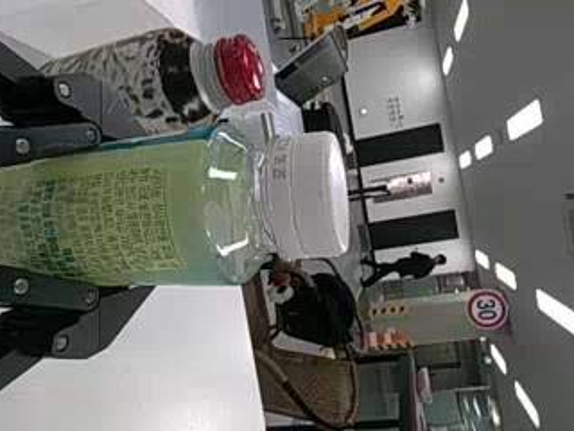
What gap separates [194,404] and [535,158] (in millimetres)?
4671

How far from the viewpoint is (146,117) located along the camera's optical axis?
0.738 feet

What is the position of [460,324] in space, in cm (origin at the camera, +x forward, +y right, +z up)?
(467.9, 215.0, -135.0)

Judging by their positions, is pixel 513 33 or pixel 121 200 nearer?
pixel 121 200

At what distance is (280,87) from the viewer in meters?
1.194

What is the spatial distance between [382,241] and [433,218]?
3.252 ft

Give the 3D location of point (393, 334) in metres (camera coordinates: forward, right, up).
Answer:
(4.807, 1.344, -1.501)

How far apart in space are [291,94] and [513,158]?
4.331 meters

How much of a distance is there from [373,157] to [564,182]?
12.201 feet

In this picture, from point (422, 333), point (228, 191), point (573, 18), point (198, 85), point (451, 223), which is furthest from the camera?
point (451, 223)

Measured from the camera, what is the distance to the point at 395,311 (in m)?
5.055

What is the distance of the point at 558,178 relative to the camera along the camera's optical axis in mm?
3602

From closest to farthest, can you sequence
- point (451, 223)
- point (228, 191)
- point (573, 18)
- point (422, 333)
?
point (228, 191) < point (573, 18) < point (422, 333) < point (451, 223)

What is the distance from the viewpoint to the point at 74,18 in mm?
233

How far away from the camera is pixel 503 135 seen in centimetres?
480.2

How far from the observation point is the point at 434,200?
6787 mm

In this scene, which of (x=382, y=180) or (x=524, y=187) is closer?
(x=524, y=187)

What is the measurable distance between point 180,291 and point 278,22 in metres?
4.560

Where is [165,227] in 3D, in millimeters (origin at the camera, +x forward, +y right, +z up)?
(112, -34, -3)

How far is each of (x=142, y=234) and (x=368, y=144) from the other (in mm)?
7166

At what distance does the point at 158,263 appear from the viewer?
11.7cm

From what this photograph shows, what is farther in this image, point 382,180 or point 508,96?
point 382,180

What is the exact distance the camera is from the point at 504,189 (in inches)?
198.25
